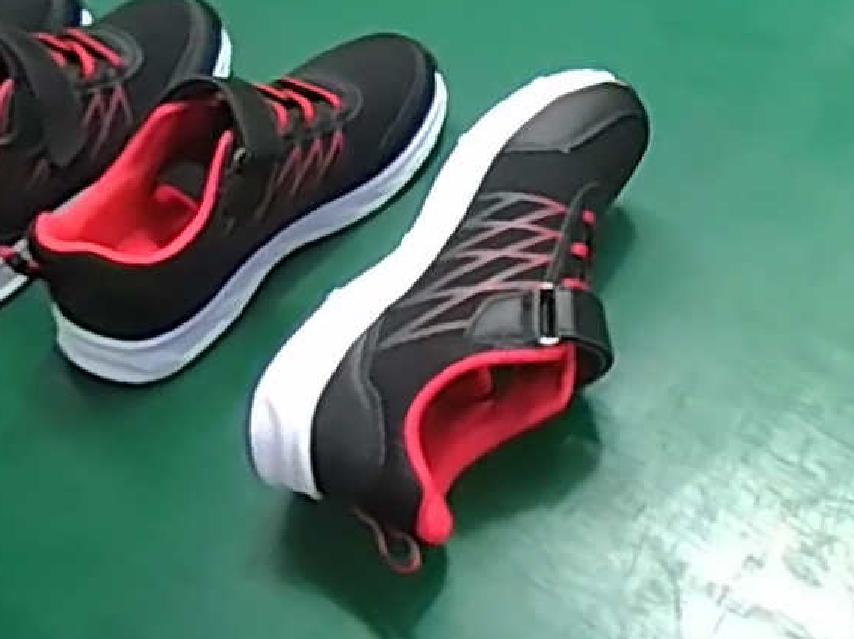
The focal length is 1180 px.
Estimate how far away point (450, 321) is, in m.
0.424
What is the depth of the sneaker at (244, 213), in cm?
53.2
